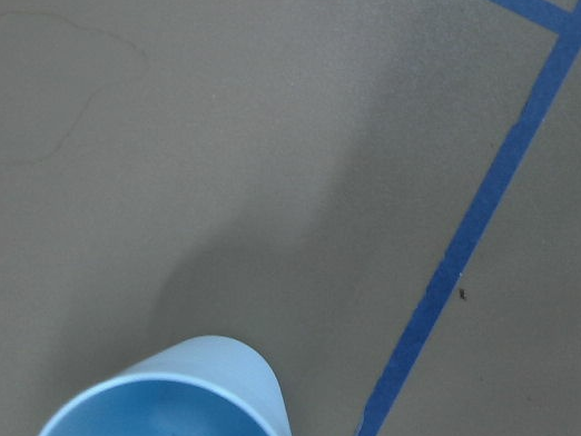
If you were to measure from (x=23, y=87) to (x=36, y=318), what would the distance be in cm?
9.9

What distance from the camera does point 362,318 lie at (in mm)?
214

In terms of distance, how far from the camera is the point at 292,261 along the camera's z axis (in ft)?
0.703

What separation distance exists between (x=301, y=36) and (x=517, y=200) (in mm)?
112

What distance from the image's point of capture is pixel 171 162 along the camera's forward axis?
21.5cm

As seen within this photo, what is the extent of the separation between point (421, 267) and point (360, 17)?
107 mm

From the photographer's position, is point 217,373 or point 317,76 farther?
point 317,76

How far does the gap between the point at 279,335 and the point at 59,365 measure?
3.76 inches

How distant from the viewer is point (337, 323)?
0.214m

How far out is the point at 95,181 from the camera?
0.711 feet

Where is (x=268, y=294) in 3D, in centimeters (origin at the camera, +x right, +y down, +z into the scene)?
(-0.9, 3.2, 21.5)

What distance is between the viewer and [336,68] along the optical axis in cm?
21.2

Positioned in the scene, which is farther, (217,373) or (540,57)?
(540,57)

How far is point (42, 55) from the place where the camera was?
0.216m

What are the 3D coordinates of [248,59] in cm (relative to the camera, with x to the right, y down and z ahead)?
(-1.7, -6.6, 21.3)

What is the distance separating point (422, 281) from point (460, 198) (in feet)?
0.123

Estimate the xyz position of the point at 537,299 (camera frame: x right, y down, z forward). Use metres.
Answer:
(0.101, 0.033, 0.211)

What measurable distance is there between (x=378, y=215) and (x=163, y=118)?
99mm

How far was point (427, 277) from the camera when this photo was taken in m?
0.213

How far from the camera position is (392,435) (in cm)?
21.5
